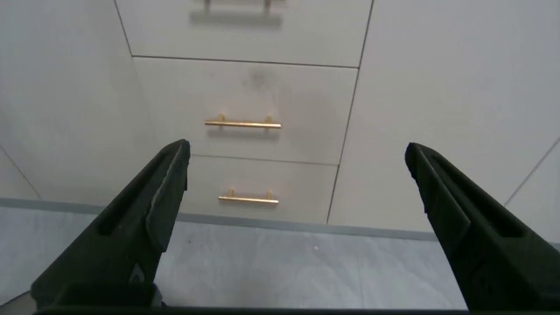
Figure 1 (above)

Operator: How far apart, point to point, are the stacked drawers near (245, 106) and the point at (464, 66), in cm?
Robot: They're about 40.4 centimetres apart.
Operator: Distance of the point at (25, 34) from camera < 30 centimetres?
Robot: no
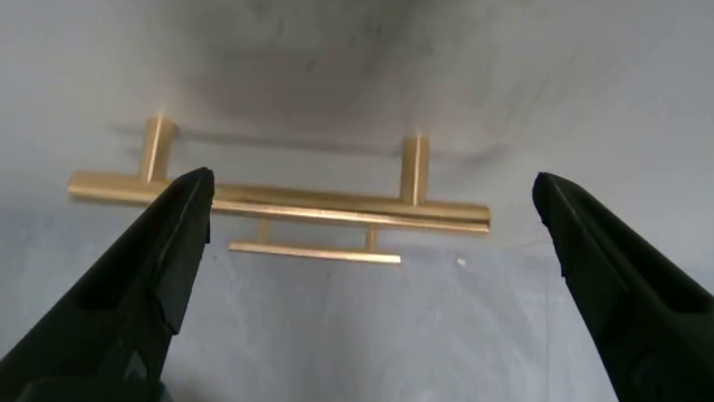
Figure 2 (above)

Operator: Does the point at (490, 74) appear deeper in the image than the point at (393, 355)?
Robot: no
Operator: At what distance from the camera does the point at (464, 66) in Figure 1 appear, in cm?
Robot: The point at (464, 66) in Figure 1 sits about 49.5 centimetres away.
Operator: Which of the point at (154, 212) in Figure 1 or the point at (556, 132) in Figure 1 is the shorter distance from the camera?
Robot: That's the point at (154, 212) in Figure 1.
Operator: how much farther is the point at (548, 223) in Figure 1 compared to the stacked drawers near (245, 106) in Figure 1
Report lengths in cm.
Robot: Just about 19.1 centimetres.
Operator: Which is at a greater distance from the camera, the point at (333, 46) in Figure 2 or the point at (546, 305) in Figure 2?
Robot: The farther one is the point at (546, 305) in Figure 2.
